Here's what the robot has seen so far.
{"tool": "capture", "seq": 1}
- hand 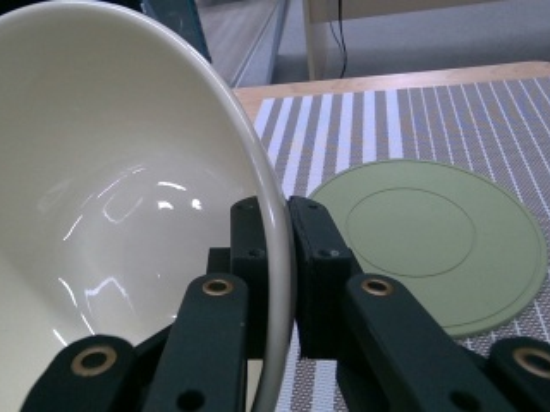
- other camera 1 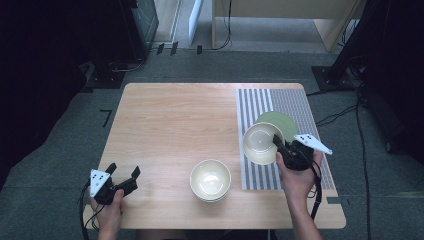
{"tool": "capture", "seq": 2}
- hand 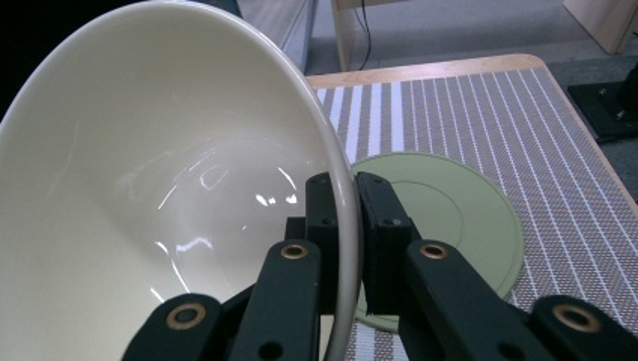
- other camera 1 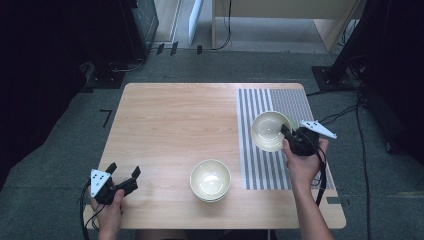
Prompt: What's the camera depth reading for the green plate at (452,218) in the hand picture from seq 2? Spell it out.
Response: twenty-five centimetres

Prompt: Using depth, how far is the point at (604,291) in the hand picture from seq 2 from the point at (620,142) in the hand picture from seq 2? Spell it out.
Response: one hundred twenty-five centimetres

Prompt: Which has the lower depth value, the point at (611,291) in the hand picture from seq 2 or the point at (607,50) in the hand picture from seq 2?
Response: the point at (611,291) in the hand picture from seq 2

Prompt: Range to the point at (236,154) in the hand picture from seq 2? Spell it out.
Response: sixteen centimetres

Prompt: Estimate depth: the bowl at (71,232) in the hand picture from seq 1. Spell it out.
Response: sixteen centimetres

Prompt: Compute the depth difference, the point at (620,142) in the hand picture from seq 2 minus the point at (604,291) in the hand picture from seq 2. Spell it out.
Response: ninety centimetres

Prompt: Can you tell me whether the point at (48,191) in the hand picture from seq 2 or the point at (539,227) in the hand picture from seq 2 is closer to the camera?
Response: the point at (48,191) in the hand picture from seq 2

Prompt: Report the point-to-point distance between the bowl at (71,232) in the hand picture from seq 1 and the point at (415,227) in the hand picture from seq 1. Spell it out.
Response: twenty-two centimetres

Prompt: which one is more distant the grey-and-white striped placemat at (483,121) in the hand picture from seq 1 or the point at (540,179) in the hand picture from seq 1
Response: the grey-and-white striped placemat at (483,121) in the hand picture from seq 1

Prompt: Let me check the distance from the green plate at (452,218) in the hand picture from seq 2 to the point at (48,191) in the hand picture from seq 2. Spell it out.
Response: twenty-four centimetres

